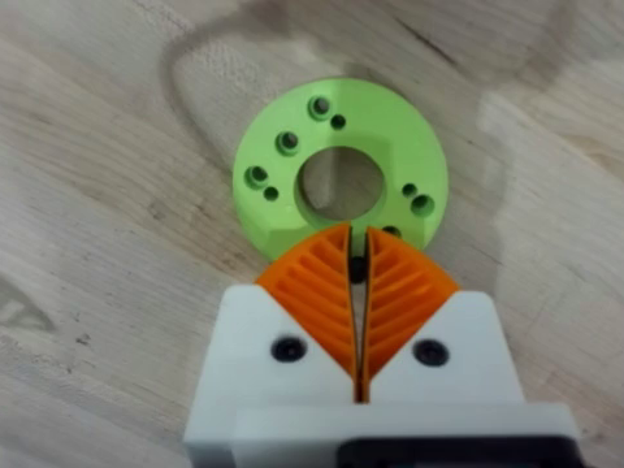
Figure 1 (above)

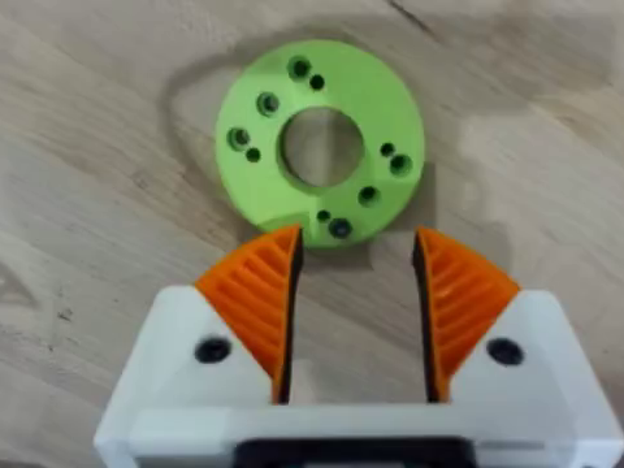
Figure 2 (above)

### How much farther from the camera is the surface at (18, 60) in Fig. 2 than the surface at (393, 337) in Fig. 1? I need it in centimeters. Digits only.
7.3

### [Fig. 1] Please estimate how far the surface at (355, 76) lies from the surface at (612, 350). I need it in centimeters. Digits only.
19.6

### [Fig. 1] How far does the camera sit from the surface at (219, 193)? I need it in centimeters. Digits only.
22.5

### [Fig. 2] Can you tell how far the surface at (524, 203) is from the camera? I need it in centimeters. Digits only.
23.3

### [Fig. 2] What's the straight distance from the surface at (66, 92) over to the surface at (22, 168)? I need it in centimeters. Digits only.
4.2

